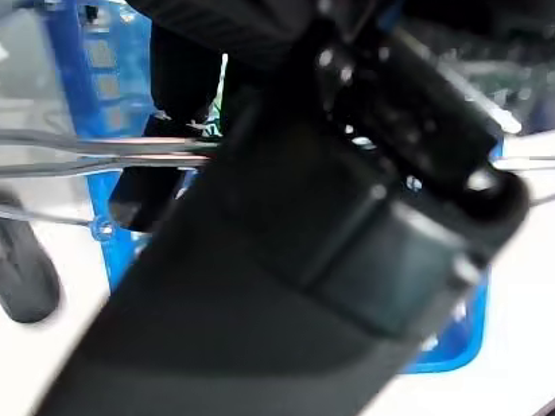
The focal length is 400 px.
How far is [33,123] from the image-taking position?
0.492m

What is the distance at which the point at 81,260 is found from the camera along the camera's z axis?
0.529 meters

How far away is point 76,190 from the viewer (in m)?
0.513

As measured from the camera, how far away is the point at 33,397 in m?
0.556

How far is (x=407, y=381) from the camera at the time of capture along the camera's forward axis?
0.688 metres

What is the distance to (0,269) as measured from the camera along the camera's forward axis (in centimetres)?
52.0
